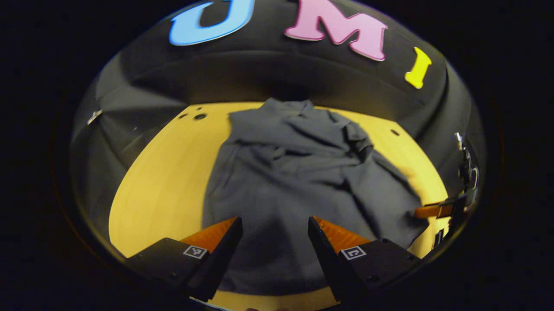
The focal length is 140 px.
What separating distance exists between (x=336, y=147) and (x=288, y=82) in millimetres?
329

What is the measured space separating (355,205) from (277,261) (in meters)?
0.17

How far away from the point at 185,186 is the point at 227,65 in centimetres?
44.8

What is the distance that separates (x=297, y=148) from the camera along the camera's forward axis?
31.1cm

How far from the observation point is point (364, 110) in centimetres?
51.6

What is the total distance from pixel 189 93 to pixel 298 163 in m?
0.56

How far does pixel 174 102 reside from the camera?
0.48 m

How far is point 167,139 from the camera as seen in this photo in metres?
0.35

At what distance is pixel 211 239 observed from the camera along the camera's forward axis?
0.09 meters

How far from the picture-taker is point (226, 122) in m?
0.41

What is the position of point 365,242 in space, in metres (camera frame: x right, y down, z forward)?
(0.069, 0.074, 0.071)

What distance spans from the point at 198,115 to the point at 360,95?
66.6cm

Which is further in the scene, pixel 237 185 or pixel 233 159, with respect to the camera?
pixel 233 159

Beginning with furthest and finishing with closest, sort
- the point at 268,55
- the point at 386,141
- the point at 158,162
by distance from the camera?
the point at 386,141
the point at 268,55
the point at 158,162

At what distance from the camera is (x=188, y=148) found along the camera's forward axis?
320mm

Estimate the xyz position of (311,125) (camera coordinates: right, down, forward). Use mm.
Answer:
(104, -110, 390)

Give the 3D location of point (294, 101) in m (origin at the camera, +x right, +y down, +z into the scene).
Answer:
(0.071, -0.263, 0.518)

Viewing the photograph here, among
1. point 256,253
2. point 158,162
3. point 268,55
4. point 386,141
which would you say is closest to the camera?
point 256,253

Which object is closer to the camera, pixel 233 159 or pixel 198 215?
pixel 198 215

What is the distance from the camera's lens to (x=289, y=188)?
0.24m

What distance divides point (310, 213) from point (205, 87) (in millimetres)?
597

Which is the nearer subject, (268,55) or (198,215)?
(198,215)

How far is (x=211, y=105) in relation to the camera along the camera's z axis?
52.9 centimetres
